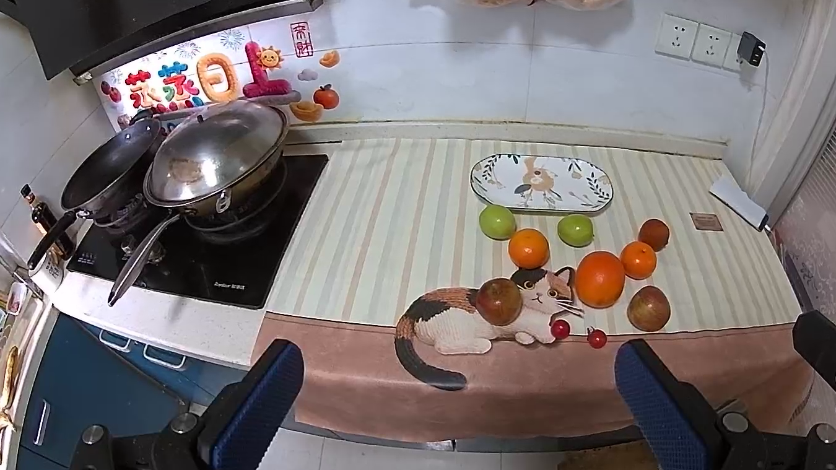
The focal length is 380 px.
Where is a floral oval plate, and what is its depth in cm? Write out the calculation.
Pixel: (508, 180)
Edges: (470, 179), (612, 187)
Size in the image = √((612 − 470)² + (187 − 179)²) = 142 px
True size ≈ 28.4 cm
Depth = focal length × true size ÷ size in the image = 380 × 28.4 ÷ 142 = 76.0 cm
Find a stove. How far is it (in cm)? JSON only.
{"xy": [230, 269], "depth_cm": 60.4}
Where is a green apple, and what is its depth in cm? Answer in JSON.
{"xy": [498, 225], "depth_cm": 62.6}
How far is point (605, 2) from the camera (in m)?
0.530
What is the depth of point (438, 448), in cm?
105.0
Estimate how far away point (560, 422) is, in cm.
52.8
